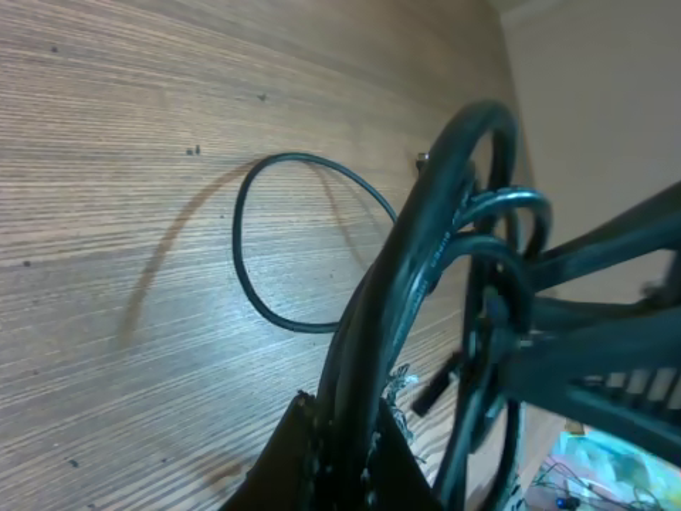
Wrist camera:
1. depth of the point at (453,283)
Depth: 22.1 in.
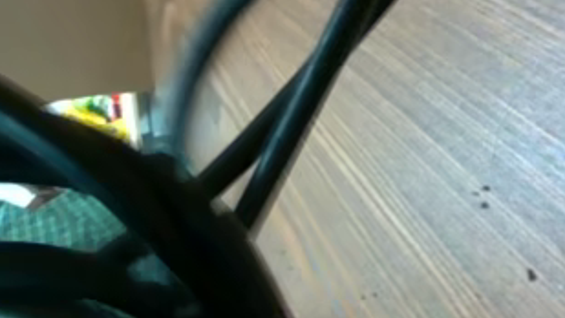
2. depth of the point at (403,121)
Depth: 10.2 in.
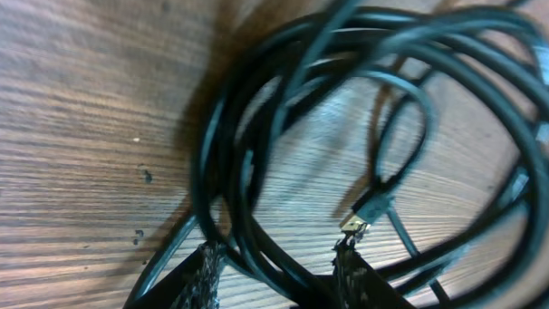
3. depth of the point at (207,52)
Depth: 3.4 in.
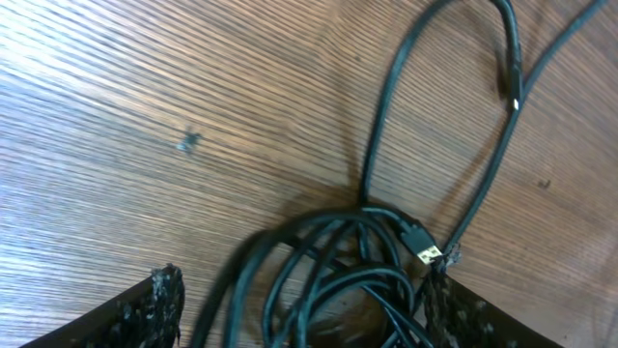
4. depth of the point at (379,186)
Depth: 6.7 in.
